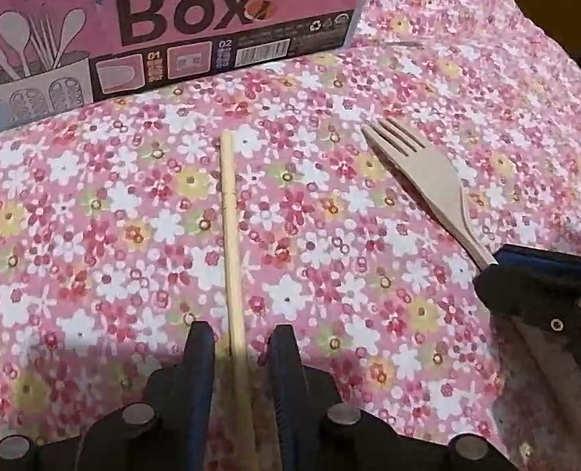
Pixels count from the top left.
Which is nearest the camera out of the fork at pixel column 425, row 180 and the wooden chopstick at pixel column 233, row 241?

the wooden chopstick

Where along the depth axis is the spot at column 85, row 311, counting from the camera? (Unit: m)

The spot at column 85, row 311 sits about 0.118 m away.

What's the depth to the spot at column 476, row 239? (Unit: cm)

15.6 cm from the camera.

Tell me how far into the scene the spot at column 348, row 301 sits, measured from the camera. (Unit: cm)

I'd estimate 13.8 cm.

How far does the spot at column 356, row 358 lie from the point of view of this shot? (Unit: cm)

Close to 13.2 cm.

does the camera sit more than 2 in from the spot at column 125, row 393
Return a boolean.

True

